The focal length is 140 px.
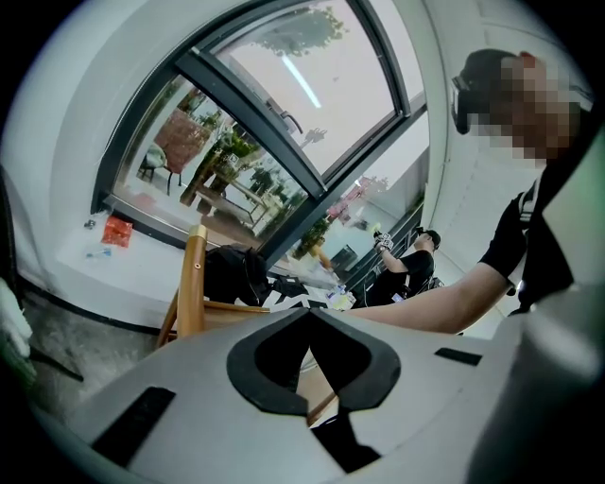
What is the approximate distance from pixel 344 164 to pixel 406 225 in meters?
1.801

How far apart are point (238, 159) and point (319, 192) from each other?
430 millimetres

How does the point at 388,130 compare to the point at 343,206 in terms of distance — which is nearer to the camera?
the point at 388,130

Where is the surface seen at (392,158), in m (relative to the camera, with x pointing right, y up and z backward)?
(0.717, 0.663, -0.963)

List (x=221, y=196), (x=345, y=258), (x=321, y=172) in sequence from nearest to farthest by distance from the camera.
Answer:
(x=221, y=196), (x=321, y=172), (x=345, y=258)

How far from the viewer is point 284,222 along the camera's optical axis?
84.5cm

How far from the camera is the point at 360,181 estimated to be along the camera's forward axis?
1.012 m

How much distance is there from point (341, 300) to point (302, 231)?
3.350 feet

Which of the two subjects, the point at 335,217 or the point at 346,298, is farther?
the point at 346,298

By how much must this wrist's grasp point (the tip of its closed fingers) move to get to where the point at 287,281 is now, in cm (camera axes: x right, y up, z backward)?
(-12.9, -24.8, -89.8)

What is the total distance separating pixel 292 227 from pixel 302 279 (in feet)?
2.168

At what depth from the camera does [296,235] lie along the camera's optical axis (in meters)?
0.811

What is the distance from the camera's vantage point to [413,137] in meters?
0.847

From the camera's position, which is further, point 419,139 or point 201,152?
point 419,139

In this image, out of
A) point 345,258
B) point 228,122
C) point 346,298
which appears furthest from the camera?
point 345,258

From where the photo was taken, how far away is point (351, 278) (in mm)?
2114

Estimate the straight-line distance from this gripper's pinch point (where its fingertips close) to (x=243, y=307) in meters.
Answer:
0.263

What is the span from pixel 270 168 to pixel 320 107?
381 millimetres

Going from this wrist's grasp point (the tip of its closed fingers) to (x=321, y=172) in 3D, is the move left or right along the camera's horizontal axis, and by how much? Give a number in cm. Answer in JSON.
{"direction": "right", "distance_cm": 8.9}

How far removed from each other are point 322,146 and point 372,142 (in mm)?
306

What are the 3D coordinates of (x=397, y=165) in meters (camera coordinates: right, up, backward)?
(0.828, 0.660, -1.062)

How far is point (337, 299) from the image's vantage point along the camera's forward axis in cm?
146.2

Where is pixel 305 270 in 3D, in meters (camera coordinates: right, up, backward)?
(0.012, -0.306, -1.378)

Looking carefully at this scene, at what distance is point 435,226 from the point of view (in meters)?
2.323

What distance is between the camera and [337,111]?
0.559m

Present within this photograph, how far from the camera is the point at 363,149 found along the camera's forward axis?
2.250 feet

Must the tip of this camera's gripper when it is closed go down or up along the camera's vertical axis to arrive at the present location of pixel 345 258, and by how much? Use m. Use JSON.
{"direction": "down", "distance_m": 0.192}
